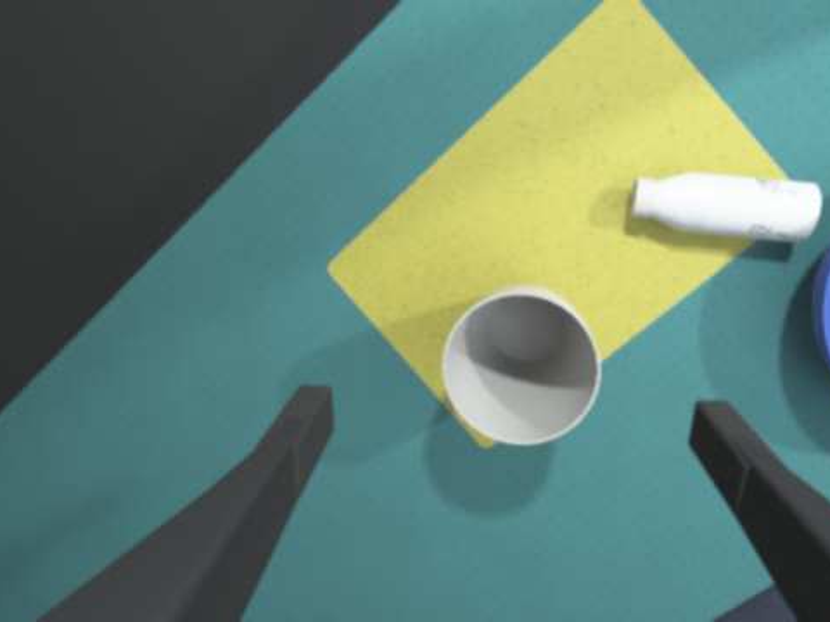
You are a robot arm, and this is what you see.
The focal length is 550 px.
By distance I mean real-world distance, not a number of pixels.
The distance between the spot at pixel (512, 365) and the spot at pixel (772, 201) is 231 mm.
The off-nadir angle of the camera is 16°.
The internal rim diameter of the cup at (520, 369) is 92 mm.
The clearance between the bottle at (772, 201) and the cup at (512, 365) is 84 mm.
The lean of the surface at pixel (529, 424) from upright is 3°.
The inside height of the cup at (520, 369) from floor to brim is 145 mm.
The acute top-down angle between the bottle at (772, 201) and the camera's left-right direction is 5°.
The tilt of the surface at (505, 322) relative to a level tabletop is 0°.
